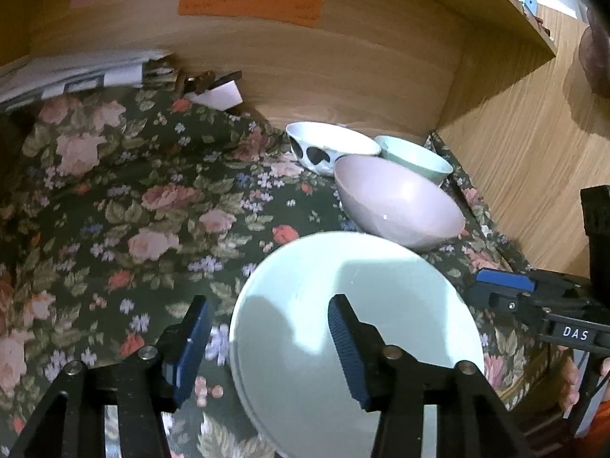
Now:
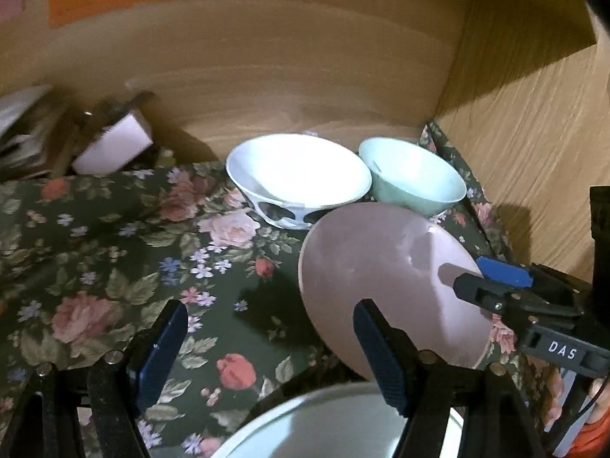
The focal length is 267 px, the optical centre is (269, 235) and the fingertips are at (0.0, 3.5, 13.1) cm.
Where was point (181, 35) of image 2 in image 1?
[265, 43]
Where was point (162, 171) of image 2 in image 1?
[246, 121]
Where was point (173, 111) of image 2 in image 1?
[250, 92]
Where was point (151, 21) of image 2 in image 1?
[248, 29]
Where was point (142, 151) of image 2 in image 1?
[234, 106]
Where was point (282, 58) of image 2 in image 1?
[327, 71]
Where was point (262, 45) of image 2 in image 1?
[315, 60]
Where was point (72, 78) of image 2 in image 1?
[186, 52]
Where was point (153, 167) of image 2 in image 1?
[241, 116]
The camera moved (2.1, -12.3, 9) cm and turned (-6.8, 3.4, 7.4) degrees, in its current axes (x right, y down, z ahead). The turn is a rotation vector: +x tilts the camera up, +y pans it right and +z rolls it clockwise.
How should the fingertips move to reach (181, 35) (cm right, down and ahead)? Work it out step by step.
Match in image 1: (265, 43)
Lens distortion: too large to triangulate
Depth ≈ 18.5 cm
Right of the camera ≈ -8.2 cm
Down from the camera ≈ -18.5 cm
From the fingertips = (right, down, depth) − fingertips = (-8.2, -18.5, 18.5) − (0.0, 3.5, 13.1) = (-8.2, -22.0, 5.4) cm
Between the fingers? no
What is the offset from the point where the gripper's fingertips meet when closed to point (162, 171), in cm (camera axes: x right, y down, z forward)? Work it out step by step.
Match in image 1: (246, 121)
Lens distortion: too large to triangulate
Depth ≈ 20.6 cm
Right of the camera ≈ -9.0 cm
Down from the camera ≈ -5.4 cm
From the fingertips = (right, down, depth) − fingertips = (-9.0, -5.4, 20.6) − (0.0, 3.5, 13.1) = (-9.0, -8.9, 7.5) cm
Between the fingers? no
